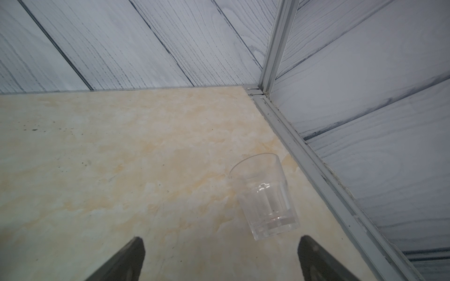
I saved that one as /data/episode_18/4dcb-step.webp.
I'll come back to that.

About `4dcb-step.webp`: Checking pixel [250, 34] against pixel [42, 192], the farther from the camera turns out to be pixel [250, 34].
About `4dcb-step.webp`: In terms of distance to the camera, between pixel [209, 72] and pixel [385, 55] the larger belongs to pixel [209, 72].
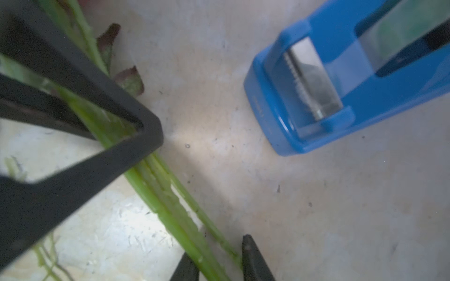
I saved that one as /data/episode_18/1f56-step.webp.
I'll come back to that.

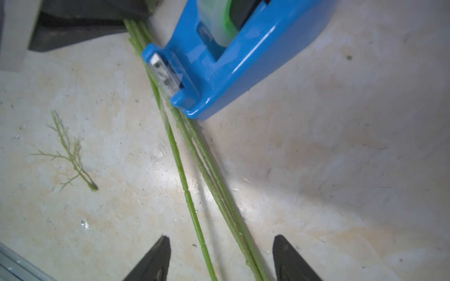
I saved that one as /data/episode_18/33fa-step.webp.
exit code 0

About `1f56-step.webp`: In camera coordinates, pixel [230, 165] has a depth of three inches.
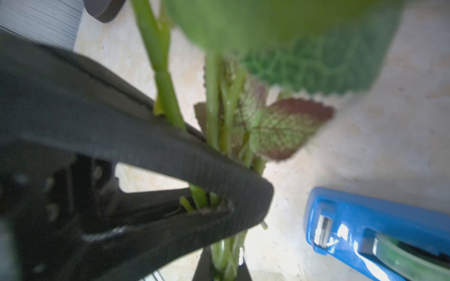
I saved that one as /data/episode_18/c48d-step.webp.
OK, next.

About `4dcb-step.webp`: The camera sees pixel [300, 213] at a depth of eight inches.
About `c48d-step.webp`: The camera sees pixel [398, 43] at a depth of five inches.
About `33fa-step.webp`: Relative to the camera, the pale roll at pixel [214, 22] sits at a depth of three inches.
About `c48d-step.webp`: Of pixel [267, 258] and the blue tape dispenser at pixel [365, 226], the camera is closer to the blue tape dispenser at pixel [365, 226].
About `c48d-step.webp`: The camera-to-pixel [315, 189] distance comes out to seven inches.
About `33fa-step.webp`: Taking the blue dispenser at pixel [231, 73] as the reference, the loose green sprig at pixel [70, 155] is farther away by four inches.
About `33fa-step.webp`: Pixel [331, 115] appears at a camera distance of four inches.
